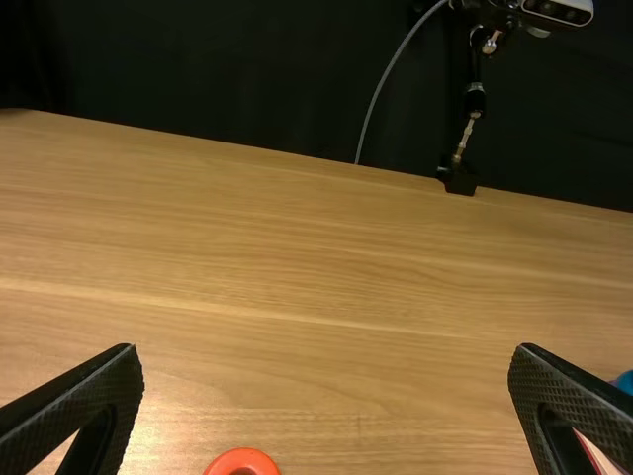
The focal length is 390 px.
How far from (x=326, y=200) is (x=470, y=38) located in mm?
281

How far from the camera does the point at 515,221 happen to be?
1.825ft

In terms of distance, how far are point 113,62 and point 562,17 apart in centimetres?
60.4

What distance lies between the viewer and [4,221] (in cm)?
34.4

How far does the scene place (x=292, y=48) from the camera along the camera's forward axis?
58.2 centimetres

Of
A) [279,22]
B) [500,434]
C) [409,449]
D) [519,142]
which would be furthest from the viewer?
[519,142]

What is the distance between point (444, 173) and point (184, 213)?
0.399 metres

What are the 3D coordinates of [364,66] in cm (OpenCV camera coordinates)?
(6.9, -26.3, 60.1)

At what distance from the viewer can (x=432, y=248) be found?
44.7 centimetres

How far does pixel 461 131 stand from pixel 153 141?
0.469m

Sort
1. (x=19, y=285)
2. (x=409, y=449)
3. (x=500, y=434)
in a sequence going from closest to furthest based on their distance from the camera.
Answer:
(x=409, y=449) → (x=500, y=434) → (x=19, y=285)

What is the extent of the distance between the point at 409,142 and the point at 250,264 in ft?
1.380

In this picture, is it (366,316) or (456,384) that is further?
(366,316)

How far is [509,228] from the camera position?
1.750 feet

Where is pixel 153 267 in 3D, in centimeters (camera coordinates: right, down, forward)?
(-14.3, 2.8, 33.3)

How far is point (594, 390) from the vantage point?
0.063m

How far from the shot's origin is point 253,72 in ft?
1.959

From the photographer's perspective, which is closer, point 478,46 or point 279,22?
point 478,46

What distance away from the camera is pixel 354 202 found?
50.7 cm

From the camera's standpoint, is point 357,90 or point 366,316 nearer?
point 366,316

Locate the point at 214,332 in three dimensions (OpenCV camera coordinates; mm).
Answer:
(-79, 72, 287)

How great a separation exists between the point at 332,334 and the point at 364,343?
0.026 metres

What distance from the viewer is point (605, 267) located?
1.607 ft
